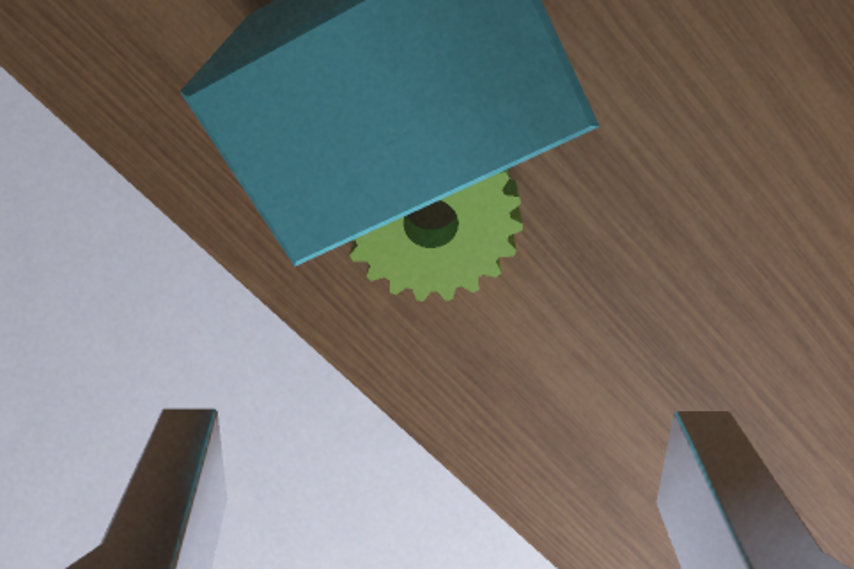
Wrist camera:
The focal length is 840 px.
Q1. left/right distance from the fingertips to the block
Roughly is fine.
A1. left 1cm

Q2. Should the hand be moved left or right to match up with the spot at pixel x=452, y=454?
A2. right

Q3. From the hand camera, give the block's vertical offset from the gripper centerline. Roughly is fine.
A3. up 6cm

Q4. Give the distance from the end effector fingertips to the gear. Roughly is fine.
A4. 7cm

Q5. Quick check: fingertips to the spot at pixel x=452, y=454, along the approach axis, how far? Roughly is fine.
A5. 8cm

